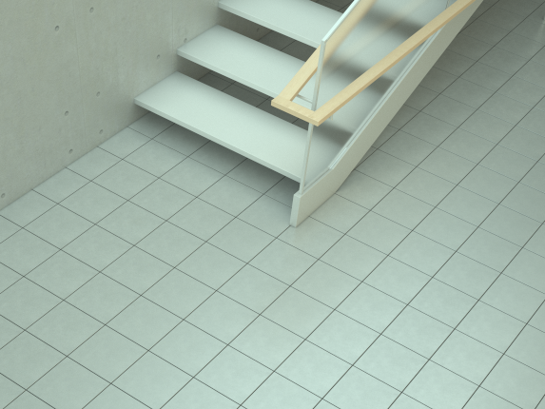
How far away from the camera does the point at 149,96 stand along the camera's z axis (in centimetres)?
633

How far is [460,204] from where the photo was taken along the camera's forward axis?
594 centimetres

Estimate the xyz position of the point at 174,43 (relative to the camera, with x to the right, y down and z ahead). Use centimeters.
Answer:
(-71, -108, 649)

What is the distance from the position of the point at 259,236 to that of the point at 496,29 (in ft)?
11.6

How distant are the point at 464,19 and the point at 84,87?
2.78 m

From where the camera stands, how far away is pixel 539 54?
7.70 metres

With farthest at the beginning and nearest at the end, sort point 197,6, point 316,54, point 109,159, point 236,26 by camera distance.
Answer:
point 236,26 → point 197,6 → point 109,159 → point 316,54

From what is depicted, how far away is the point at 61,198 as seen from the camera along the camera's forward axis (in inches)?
221

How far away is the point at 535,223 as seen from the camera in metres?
5.84

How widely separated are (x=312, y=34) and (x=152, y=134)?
132cm

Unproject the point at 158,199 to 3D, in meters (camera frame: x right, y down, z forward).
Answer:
(-0.76, -0.03, 5.68)

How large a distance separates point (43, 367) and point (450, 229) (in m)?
2.85

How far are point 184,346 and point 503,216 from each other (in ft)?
8.18

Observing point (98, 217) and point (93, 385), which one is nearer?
point (93, 385)

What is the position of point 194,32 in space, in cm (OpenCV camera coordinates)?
(-58, -117, 667)

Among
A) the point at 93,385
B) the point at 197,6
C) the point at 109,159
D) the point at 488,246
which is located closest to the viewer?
the point at 93,385

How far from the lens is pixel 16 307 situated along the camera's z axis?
4.75 meters

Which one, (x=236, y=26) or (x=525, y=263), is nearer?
(x=525, y=263)

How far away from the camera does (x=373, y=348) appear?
15.6 ft

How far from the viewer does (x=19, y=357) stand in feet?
14.5

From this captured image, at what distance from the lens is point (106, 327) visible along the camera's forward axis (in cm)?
468

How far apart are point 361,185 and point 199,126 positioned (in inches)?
46.9

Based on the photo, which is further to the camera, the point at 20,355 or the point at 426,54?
the point at 426,54
